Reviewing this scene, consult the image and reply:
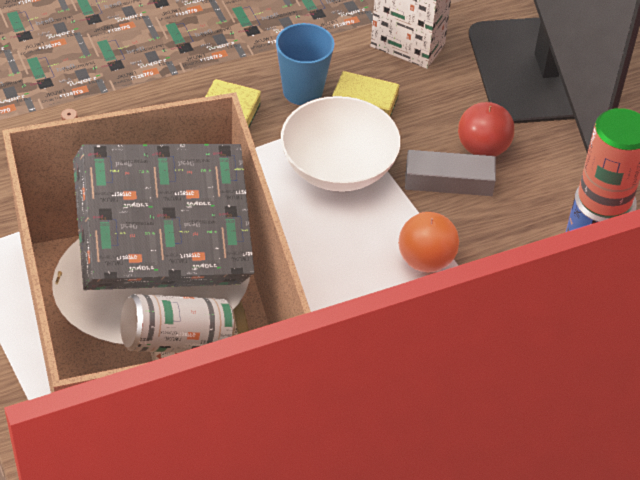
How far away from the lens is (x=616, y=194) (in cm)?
179.0

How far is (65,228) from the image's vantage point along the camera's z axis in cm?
207.9

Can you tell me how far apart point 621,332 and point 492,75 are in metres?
0.742

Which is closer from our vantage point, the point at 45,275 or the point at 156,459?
the point at 156,459

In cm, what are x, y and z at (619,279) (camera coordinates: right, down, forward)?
(31.0, 4.1, 159.1)

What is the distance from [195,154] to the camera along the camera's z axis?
1.887 metres

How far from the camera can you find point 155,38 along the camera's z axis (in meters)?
3.292

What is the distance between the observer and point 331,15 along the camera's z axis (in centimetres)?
336.3

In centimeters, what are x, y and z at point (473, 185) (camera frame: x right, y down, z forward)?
(21.6, -7.7, 216.6)

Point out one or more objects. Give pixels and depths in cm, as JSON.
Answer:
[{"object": "cup", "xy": [304, 61], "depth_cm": 229.8}, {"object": "bowl", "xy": [340, 143], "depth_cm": 222.7}]

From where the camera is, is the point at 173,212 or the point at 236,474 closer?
the point at 236,474

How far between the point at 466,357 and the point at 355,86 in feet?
2.567

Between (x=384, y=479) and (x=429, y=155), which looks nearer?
(x=384, y=479)

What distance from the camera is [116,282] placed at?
6.025 feet

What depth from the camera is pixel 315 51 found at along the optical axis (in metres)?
2.281

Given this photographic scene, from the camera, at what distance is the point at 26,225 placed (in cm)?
182.2

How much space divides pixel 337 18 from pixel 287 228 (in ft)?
4.331

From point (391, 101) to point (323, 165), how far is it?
151 millimetres
